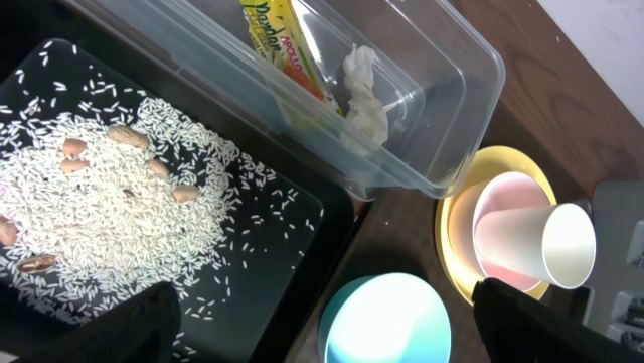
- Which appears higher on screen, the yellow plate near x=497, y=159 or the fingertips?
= the yellow plate near x=497, y=159
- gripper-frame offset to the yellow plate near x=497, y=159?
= 19.7 cm to the right, 6.7 cm down, 27.2 cm forward
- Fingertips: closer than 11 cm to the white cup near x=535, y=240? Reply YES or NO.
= NO
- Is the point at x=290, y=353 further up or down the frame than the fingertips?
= down
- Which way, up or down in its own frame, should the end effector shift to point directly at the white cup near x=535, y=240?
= down
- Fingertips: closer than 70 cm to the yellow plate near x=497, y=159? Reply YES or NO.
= YES
